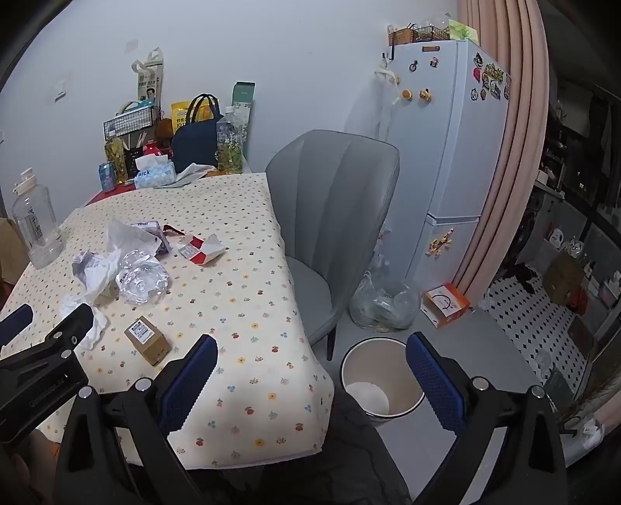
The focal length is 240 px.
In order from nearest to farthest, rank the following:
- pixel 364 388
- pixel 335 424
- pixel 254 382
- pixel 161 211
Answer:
pixel 254 382 → pixel 335 424 → pixel 161 211 → pixel 364 388

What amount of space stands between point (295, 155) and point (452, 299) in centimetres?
116.6

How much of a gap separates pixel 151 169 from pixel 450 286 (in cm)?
162.4

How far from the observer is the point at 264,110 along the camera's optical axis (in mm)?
954

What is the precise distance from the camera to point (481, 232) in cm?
109.4

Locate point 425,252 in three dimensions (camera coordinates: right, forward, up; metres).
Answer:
(0.557, 1.056, 0.066)

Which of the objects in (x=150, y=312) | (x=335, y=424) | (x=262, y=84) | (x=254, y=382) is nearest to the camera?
(x=254, y=382)

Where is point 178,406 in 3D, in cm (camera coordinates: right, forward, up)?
(-4.8, 6.6, -5.1)

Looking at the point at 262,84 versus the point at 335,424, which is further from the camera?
the point at 262,84

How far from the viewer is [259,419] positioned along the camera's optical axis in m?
0.175

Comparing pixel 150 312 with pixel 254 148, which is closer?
pixel 150 312

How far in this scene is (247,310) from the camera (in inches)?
10.86

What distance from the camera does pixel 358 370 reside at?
71.0 centimetres

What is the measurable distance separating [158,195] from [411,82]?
115.9 centimetres

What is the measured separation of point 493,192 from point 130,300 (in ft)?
4.903

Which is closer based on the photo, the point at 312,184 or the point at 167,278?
the point at 167,278

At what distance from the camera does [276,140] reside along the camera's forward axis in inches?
42.11

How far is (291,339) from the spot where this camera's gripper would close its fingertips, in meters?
0.130

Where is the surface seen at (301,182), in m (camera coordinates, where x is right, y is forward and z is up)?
(-0.028, 0.765, 0.280)

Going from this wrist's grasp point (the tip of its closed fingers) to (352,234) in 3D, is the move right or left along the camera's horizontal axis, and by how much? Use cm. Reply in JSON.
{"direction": "right", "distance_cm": 11.1}

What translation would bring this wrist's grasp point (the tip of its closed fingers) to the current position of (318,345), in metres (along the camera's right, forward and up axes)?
(0.036, 0.943, -0.330)

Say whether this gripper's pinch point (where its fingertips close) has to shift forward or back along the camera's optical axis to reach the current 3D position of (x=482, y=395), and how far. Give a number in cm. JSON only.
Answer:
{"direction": "back", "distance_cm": 7.4}

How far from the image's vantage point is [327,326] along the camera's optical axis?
25.80 inches

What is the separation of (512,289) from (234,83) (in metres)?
2.446

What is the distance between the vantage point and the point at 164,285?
28.1 cm

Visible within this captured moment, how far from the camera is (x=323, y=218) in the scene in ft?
2.473

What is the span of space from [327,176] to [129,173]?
834 millimetres
